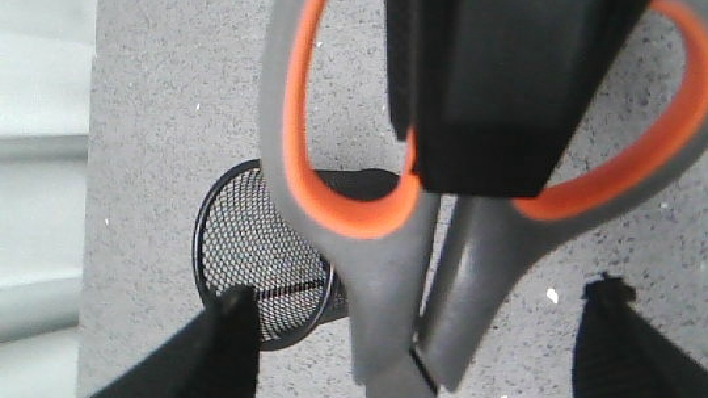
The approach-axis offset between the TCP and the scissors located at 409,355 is 7 millimeters.
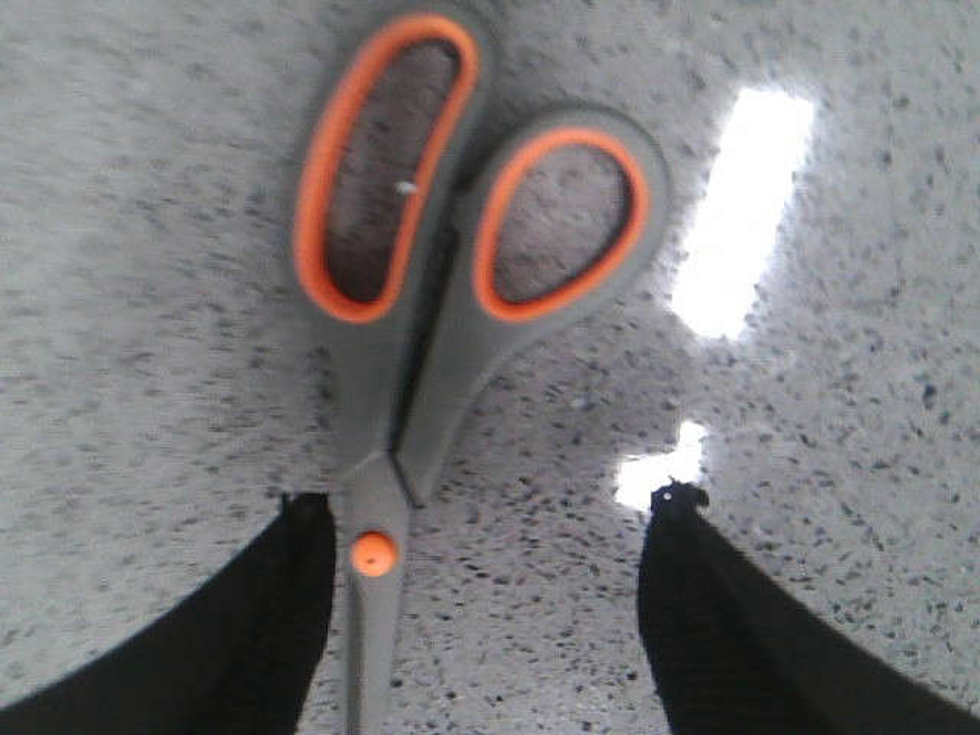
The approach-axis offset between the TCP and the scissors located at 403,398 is 55 millimeters.
